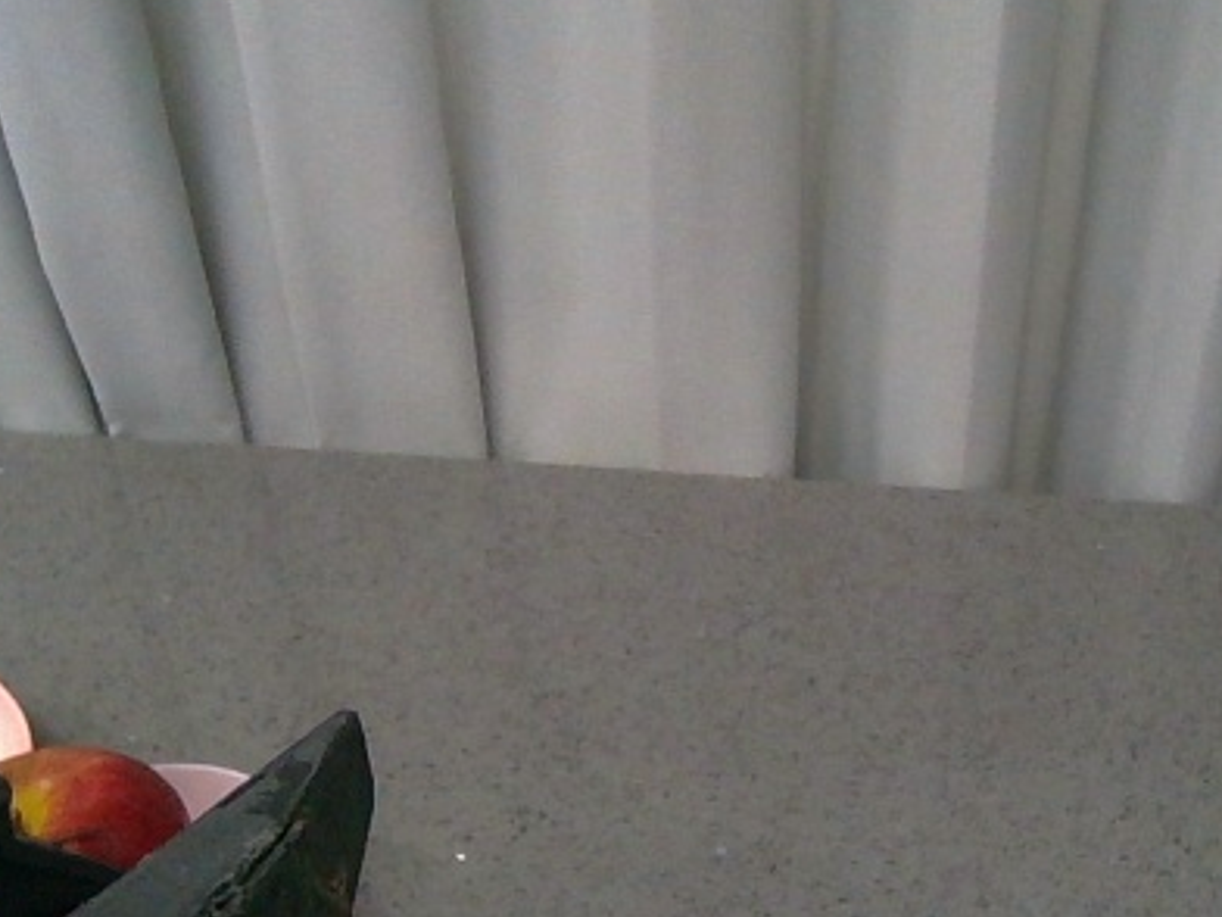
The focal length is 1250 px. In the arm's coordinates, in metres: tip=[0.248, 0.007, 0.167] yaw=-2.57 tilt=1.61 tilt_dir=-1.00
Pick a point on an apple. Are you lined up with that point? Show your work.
Apple: at (104, 806)
Going straight down, the gripper lands: below the image
Error right in the image ≈ -0.201 m
Error up in the image ≈ 0.192 m
Image right, in the arm's axes = (cos(yaw), sin(yaw)) = (cos(-2.57), sin(-2.57)) = (-0.841, -0.541)
Image up, in the arm's axes = (-sin(yaw), cos(yaw)) = (0.541, -0.841)
Move = error right × image right + error up × image up = -0.201 × (-0.841, -0.541) + 0.192 × (0.541, -0.841) = (0.273, -0.053) m
Goal = tip + move = (0.248, 0.007) + (0.273, -0.053) = (0.521, -0.046) m
Distance to move = √(0.273² + (-0.053)²) = 0.278 m
Lined up (within 0.02 m)? 0.278 ≥ 0.02, so no
